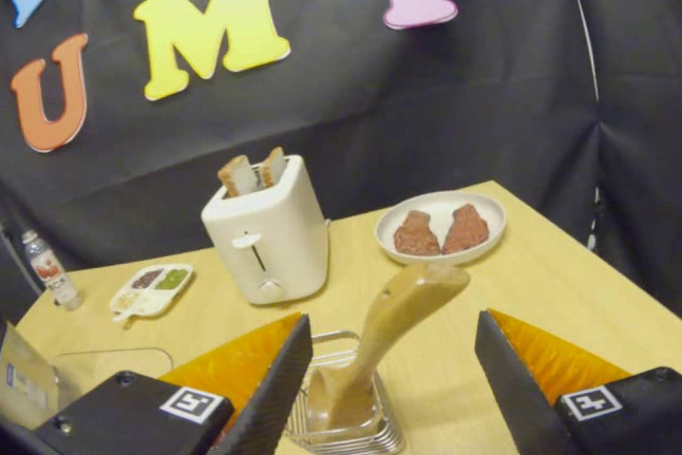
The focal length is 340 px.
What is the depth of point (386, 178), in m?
0.757
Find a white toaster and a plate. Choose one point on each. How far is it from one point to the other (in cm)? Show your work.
White toaster: pixel (265, 224), depth ≈ 37.3 cm
Plate: pixel (439, 203), depth ≈ 59.4 cm
Difference across the image ≈ 22.9 cm
Depth difference = 59.4 - 37.3 = 22.1 cm
Total distance = √(difference across the image² + depth difference²) = √(22.9² + 22.1²) = 31.8 cm
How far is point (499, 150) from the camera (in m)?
0.772
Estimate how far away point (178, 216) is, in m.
0.700
